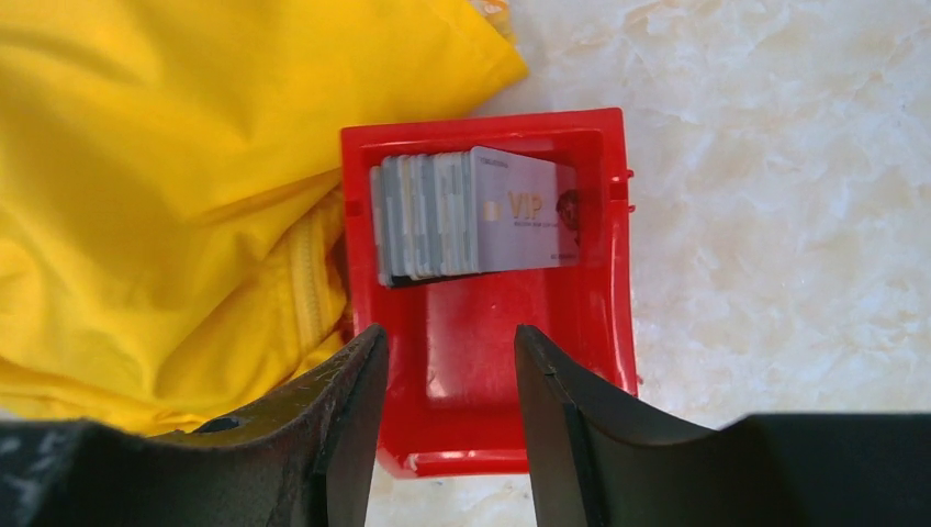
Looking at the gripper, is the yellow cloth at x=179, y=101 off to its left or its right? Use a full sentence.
To center on the yellow cloth at x=179, y=101, the arm must translate left.
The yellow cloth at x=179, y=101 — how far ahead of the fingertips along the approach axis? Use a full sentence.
Measured along the approach axis, the fingertips are short of the yellow cloth at x=179, y=101 by 11.4 centimeters.
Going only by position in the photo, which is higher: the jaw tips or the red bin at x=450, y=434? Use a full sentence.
The jaw tips are higher in the photo.
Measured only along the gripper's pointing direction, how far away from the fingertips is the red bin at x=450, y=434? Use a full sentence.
Depth-wise, along the approach, the red bin at x=450, y=434 lies in front of the fingers by 1.7 centimeters.
